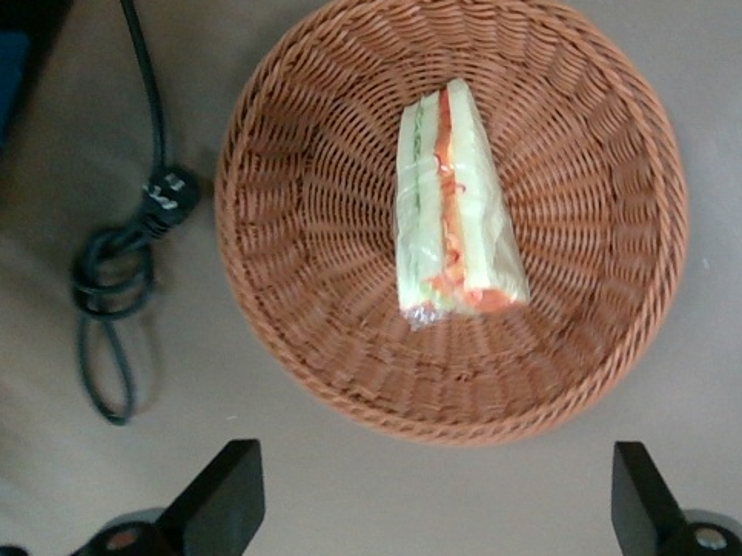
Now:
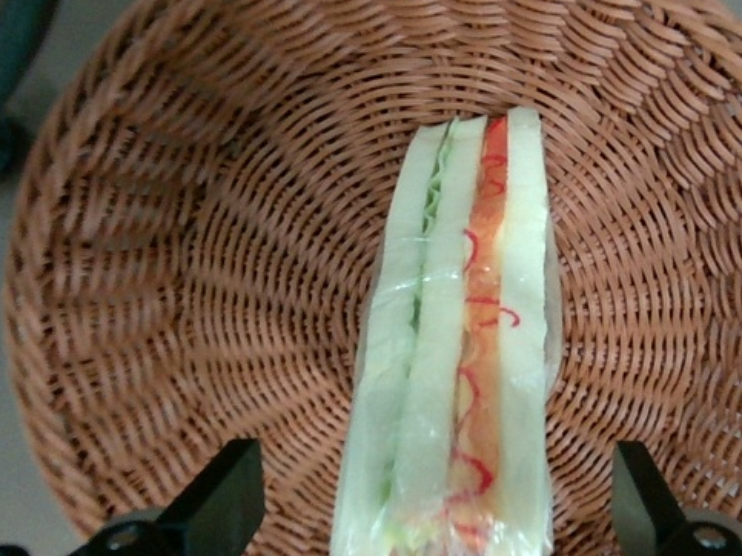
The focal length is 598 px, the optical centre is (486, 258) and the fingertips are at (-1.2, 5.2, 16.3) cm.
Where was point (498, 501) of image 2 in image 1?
[464, 263]
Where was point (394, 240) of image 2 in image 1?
[401, 168]
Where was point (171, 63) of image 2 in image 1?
[268, 114]
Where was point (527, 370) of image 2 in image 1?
[472, 208]
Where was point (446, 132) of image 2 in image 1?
[418, 106]
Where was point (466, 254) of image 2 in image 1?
[436, 165]
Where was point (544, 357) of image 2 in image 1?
[482, 203]
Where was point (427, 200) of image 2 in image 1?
[414, 144]
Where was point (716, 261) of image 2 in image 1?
[600, 134]
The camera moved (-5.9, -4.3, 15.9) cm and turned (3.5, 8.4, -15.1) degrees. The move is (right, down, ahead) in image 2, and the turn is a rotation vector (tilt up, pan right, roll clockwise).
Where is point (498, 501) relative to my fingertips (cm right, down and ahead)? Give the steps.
In image 1: (464, 263)
Lens distortion: small
Corrected for the turn = (464, 263) rotated by (-3.5, -8.4, 15.1) degrees = (371, 282)
Parallax in y = 282 - 501 = -219 px
Pixels from centre = 282 - 258 = 24 px
Depth = (focal length × move down - pixels from centre × move ahead) / parallax = (598 × (-4.3) - 24 × 15.9) / (-219) = (-2571.4 - 381.6) / (-219) = -2953 / (-219) = 13.5 cm
Right of the camera = (x - centre x) × depth / focal length = (498 - 486) × 13.5 / 598 = 0.3 cm
Down from the camera = (y - centre y) × depth / focal length = (501 - 258) × 13.5 / 598 = 5.5 cm
Offset = (right, down, depth) - fingertips = (0.3, 5.5, 13.5) - (-1.2, 5.2, 16.3) = (1.5, 0.3, -2.8) cm
Between the fingers? maybe
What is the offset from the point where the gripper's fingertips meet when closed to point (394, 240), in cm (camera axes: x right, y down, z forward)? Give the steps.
In image 1: (401, 168)
Lens distortion: small
Corrected for the turn = (401, 168) rotated by (-3.5, -8.4, 15.1) degrees = (334, 172)
Parallax in y = 172 - 240 = -68 px
Pixels from centre = 172 - 258 = -86 px
Depth = (focal length × move down - pixels from centre × move ahead) / parallax = (598 × (-4.3) - (-86) × 15.9) / (-68) = (-2571.4 - (-1367.4)) / (-68) = -1204 / (-68) = 17.7 cm
Right of the camera = (x - centre x) × depth / focal length = (394 - 486) × 17.7 / 598 = -2.7 cm
Down from the camera = (y - centre y) × depth / focal length = (240 - 258) × 17.7 / 598 = -0.5 cm
Offset = (right, down, depth) - fingertips = (-2.7, -0.5, 17.7) - (-1.2, 5.2, 16.3) = (-1.5, -5.7, 1.4) cm
Between the fingers? no
